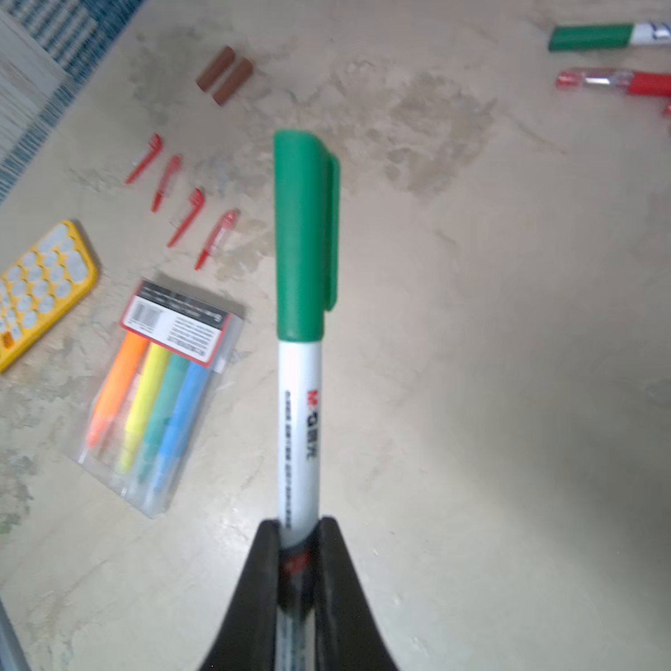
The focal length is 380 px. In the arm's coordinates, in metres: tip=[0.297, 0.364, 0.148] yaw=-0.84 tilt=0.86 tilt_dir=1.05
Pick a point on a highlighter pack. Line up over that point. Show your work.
Highlighter pack: pixel (133, 436)
Where the gripper would land: (376, 504)
Offset right in the picture ≈ -0.164 m
Offset up in the picture ≈ 0.039 m
Picture right, in the arm's axes = (cos(yaw), sin(yaw)) = (cos(-0.84), sin(-0.84)) = (0.667, -0.745)
Picture up, in the arm's axes = (-sin(yaw), cos(yaw)) = (0.745, 0.667)
Move = offset right × picture right + offset up × picture up = -0.164 × (0.667, -0.745) + 0.039 × (0.745, 0.667) = (-0.080, 0.148) m
Goal = tip + move = (0.297, 0.364) + (-0.080, 0.148) = (0.217, 0.512) m
Distance to move = √((-0.080)² + 0.148²) = 0.168 m
Lined up before moving (within 0.02 m)? 0.168 ≥ 0.02, so no
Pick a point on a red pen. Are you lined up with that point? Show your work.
Red pen: pixel (227, 222)
Where the gripper would land: (376, 504)
Offset right in the picture ≈ -0.101 m
Offset up in the picture ≈ 0.191 m
Picture right, in the arm's axes = (cos(yaw), sin(yaw)) = (cos(-0.84), sin(-0.84)) = (0.667, -0.745)
Picture up, in the arm's axes = (-sin(yaw), cos(yaw)) = (0.745, 0.667)
Move = offset right × picture right + offset up × picture up = -0.101 × (0.667, -0.745) + 0.191 × (0.745, 0.667) = (0.075, 0.203) m
Goal = tip + move = (0.297, 0.364) + (0.075, 0.203) = (0.372, 0.567) m
Distance to move = √(0.075² + 0.203²) = 0.216 m
Lined up (within 0.02 m)? 0.216 ≥ 0.02, so no
